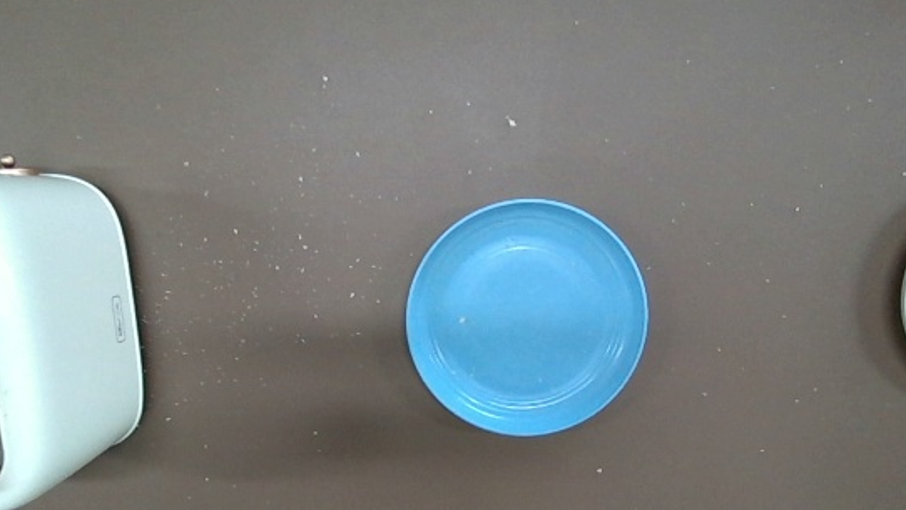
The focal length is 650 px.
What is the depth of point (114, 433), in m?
0.52
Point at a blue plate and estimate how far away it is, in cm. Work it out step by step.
Pixel: (527, 318)
Edges: (405, 317), (649, 317)
Span in pixels = 649 - 405 = 244 px
Real span ≈ 20.1 cm
Depth = focal length × real span / span in pixels = 650 × 20.1 / 244 = 53.5 cm
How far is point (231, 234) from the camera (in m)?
0.54
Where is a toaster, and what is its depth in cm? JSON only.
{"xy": [54, 325], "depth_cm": 42.7}
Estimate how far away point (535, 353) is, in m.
0.55
